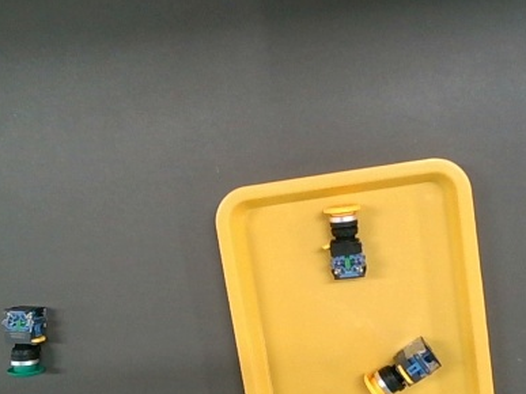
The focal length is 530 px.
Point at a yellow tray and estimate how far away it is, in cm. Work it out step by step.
Pixel: (310, 332)
Endpoints: (236, 343), (482, 306)
Size in pixels = √((482 − 236)² + (343 − 306)²) = 249 px
Real size ≈ 26.2 cm
Distance from the camera = focal length × real size ÷ size in pixels = 530 × 26.2 ÷ 249 = 55.8 cm
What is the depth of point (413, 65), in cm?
54.4
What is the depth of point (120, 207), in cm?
59.3
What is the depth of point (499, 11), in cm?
52.9
